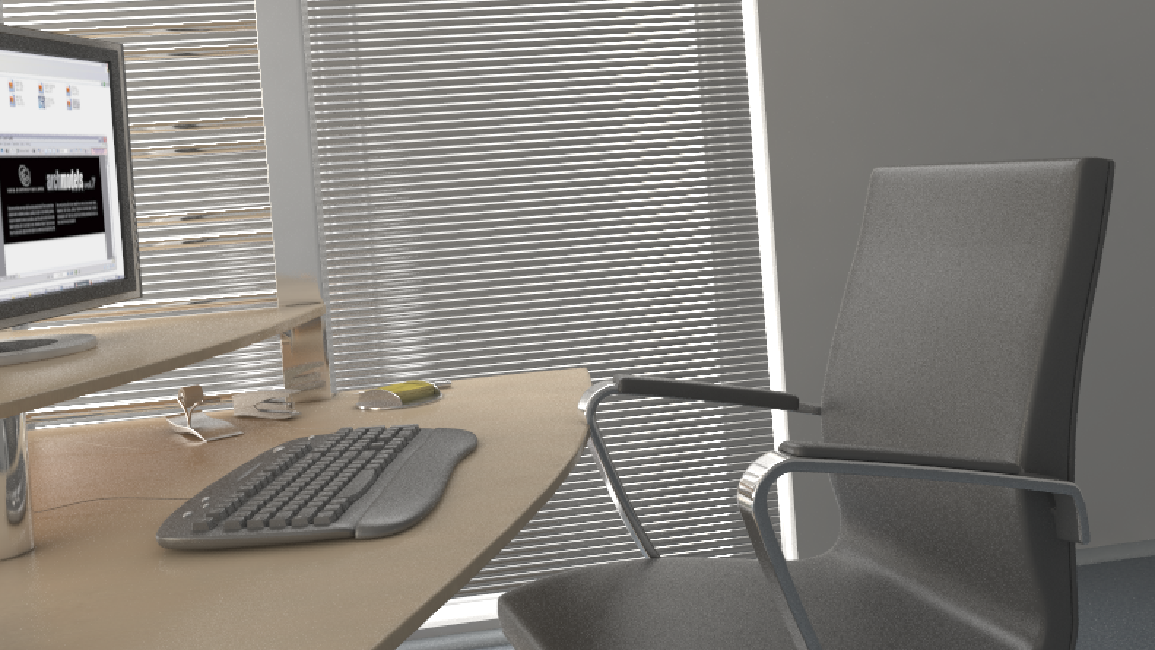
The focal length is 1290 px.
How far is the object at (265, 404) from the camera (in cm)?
197.6
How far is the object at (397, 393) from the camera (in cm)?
202.8
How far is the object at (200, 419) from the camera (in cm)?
189.0
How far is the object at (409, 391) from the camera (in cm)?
211.0
